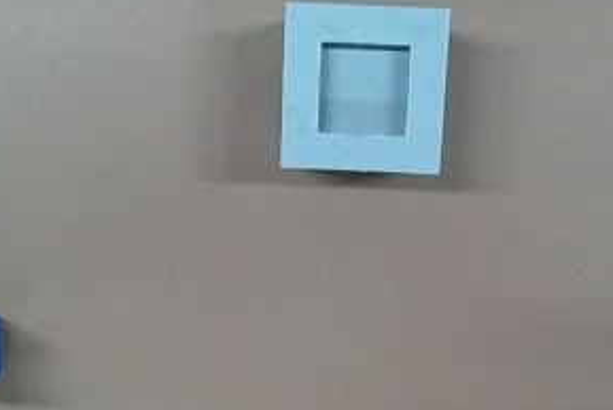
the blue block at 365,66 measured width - 8.9 cm
